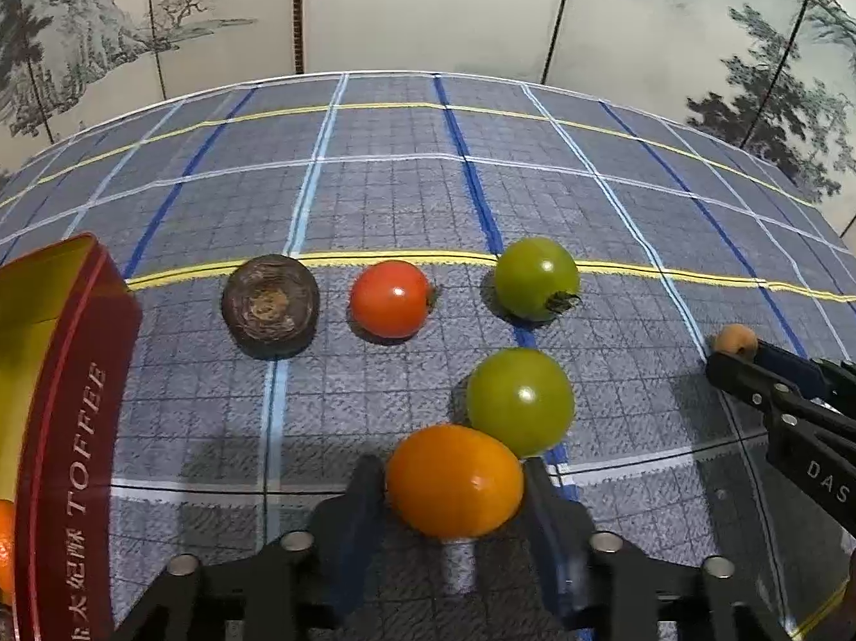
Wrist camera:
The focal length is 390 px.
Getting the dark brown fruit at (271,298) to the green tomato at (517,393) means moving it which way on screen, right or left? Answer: right
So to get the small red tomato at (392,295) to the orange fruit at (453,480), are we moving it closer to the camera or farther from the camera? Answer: closer
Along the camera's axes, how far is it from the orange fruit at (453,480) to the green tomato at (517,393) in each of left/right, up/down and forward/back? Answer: right by 19 millimeters, then up by 21 millimeters, then forward by 19 millimeters
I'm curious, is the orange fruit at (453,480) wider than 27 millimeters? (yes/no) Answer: yes
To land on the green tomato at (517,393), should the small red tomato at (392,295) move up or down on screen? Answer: down
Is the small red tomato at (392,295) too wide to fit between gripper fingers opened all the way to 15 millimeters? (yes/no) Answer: yes
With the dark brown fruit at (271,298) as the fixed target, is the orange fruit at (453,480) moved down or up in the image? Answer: up
